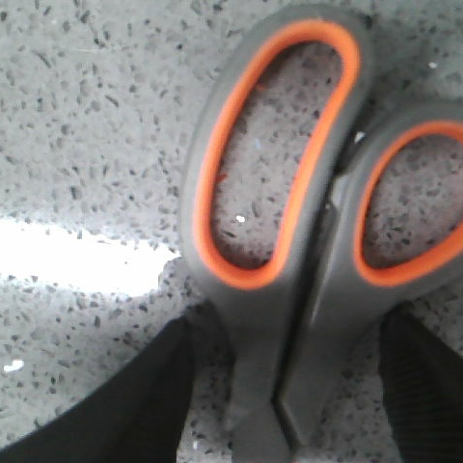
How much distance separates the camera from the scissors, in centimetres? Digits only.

11.9

